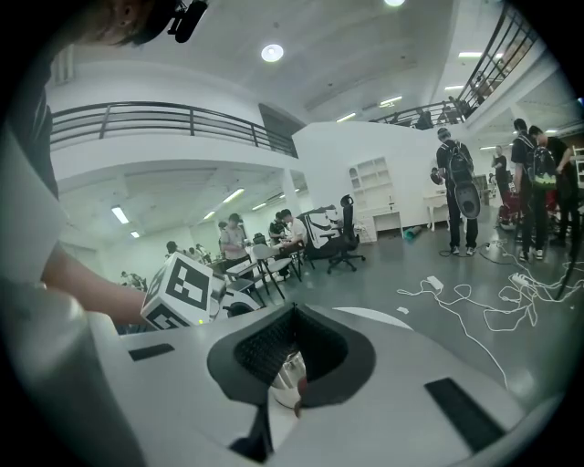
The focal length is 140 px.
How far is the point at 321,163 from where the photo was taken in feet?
14.418

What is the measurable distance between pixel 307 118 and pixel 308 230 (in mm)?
7012

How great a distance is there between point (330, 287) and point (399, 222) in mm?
3182

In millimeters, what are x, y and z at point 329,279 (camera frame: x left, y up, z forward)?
(-673, -826, 2423)

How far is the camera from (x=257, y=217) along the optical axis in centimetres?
849.1

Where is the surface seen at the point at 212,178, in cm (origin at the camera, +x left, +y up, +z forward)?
(232.8, 162.3, 346.8)

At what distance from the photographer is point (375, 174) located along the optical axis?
3.525 meters

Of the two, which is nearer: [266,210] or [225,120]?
[225,120]

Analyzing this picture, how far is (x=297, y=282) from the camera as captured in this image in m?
2.719

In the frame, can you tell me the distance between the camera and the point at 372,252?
9.792 ft

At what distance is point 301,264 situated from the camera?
3.662m

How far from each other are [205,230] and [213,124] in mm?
5513

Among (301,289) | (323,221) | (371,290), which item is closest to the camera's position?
(371,290)

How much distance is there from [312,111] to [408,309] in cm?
965.4

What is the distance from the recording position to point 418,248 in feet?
7.573

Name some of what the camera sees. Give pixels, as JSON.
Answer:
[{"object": "kettle", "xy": [285, 376]}]

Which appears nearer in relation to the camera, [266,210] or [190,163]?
[190,163]

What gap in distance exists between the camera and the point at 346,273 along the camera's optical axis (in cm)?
246.3
